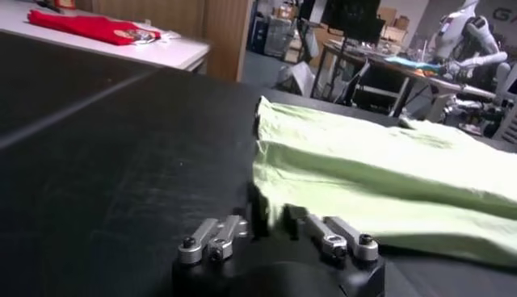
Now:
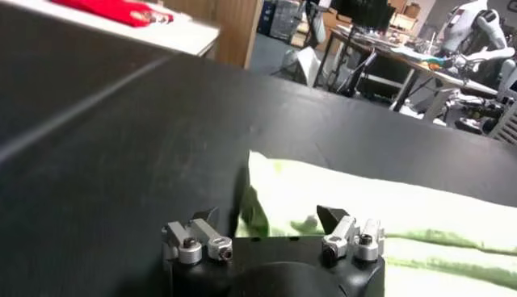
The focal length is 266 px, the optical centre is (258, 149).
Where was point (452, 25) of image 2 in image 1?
[443, 33]
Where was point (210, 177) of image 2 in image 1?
[184, 200]
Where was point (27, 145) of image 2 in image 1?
out of view
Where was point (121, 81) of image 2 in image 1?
[93, 96]
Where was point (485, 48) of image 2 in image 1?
[478, 54]
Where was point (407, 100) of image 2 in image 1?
[404, 109]
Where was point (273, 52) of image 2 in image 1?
[267, 69]
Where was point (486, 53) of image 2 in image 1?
[479, 59]
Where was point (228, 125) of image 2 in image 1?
[211, 139]
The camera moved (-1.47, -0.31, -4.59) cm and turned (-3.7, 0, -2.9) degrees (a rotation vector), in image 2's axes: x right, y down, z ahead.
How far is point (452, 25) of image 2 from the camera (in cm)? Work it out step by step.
Same point in image 1: (443, 33)
Lens distortion: small
Without the rotation = (443, 33) rotated by (3.7, 0, 2.9) degrees = (455, 22)
Parallax in x = 455 - 452 = 3 px, too small to triangulate
Depth by eye ≈ 238.6 cm
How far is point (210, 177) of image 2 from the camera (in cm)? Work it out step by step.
Same point in image 1: (184, 200)
Lens distortion: small
Without the rotation = (184, 200) rotated by (3.7, 0, 2.9) degrees = (183, 179)
Parallax in x = 183 - 210 = -27 px
Pixels from centre = 183 - 258 = -75 px
Depth = (focal length × move right - pixels from centre × move ahead) / parallax = (266 × (-1.47) - (-75) × (-4.59)) / (-27) = (-391.02 - 344.25) / (-27) = -735.27 / (-27) = 27.2 cm
